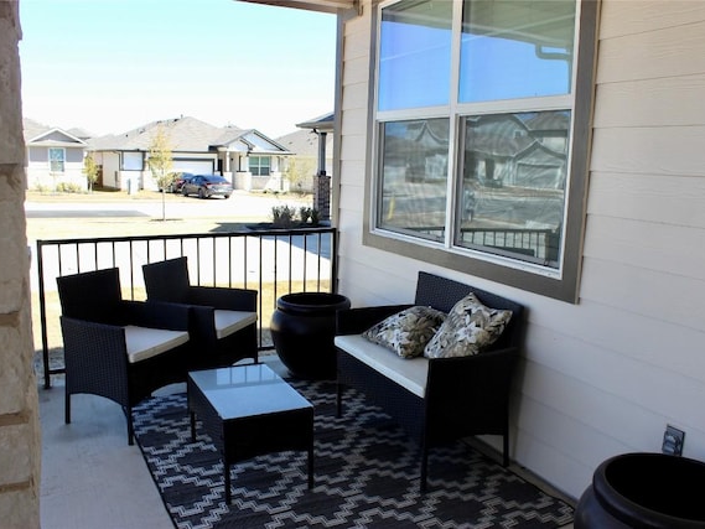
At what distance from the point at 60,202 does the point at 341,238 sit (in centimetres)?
2344

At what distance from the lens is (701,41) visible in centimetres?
229

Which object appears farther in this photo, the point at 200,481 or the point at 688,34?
the point at 200,481

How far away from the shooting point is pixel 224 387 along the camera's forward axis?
3151 mm

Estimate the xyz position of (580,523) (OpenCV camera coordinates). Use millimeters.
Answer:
(754, 856, 2191)

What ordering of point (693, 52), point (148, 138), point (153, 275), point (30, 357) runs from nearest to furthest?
point (30, 357) → point (693, 52) → point (153, 275) → point (148, 138)

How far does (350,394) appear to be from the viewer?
4185 millimetres

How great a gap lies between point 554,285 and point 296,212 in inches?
606

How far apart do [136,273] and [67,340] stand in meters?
5.83

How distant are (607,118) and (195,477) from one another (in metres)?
2.37

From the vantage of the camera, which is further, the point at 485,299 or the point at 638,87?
the point at 485,299

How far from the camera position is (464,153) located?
369 cm

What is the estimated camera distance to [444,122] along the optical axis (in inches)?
151

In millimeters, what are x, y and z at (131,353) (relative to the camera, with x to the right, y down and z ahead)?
(-1133, 459, 3451)

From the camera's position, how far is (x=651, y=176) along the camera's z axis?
2.50 meters

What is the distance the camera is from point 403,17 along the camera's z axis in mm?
4221

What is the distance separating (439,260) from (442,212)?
0.30 m

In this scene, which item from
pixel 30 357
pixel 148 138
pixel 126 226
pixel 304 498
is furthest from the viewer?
pixel 148 138

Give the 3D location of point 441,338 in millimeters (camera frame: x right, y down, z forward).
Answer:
(446, 371, 3320)

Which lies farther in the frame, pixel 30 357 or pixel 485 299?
pixel 485 299

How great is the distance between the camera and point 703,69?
2287 millimetres

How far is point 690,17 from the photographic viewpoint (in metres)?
2.33

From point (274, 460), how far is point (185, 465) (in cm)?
42
